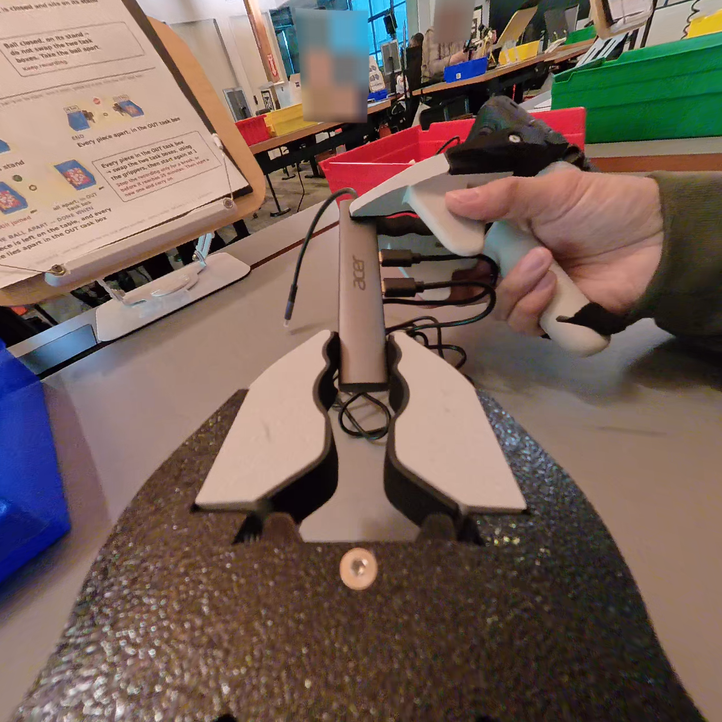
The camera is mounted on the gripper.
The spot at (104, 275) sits 33.6 cm from the camera.
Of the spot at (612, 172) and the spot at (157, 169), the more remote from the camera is the spot at (612, 172).
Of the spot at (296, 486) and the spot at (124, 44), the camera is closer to the spot at (296, 486).
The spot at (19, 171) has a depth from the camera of 29.5 cm.
